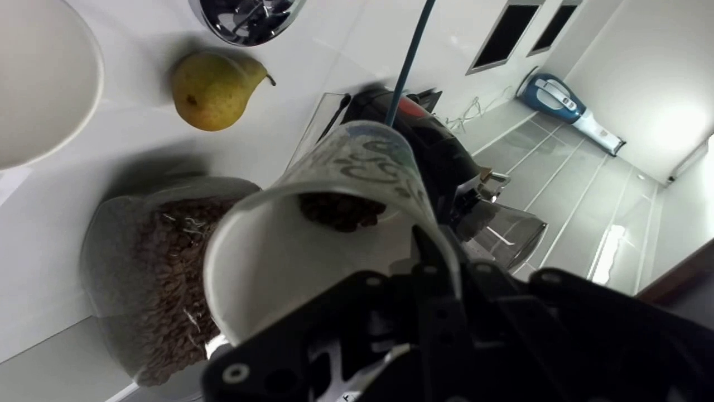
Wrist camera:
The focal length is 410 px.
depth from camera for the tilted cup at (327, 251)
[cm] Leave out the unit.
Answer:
21.2
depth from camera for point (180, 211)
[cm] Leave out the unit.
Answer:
38.1
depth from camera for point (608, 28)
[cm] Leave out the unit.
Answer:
140.5
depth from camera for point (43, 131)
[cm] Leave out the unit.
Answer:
20.6
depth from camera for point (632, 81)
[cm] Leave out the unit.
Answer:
139.8
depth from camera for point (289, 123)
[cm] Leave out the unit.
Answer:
55.2
